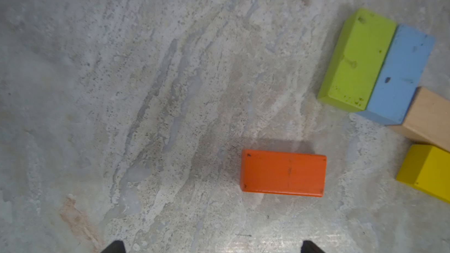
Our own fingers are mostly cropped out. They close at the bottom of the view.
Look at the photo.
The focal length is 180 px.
1. How far to the left or right of where the gripper is pointing is the dull blue block at pixel (412, 43)? Use centimetres. Reply in plain English.
Just about 13.8 cm right.
2. How far laterally do the gripper fingers have to travel to be aligned with the orange block at pixel (278, 173)? Use centimetres. Reply in plain English.
Roughly 4.7 cm right.
3. quick check: the plain wood block at pixel (423, 124) left or right of the tool tip
Reply in plain English.
Right.
4. Gripper-frame vertical error to the plain wood block at pixel (423, 124)? Use centimetres. Reply in plain English.
That's 3.9 cm up, gripper frame.
5. From the jaws, how far left or right is the lime green block at pixel (368, 30)? Use centimetres. Reply in plain English.
About 10.6 cm right, I think.
6. Along the approach direction, how far must the gripper still advance to reach the plain wood block at pixel (423, 124)? Use centimetres. Reply in plain English.
Still 6.2 cm.
7. How far is the orange block at pixel (278, 173) beyond where the jaws currently end, along the gripper axis? Use centimetres. Reply in plain English.
Approx. 4.7 cm.
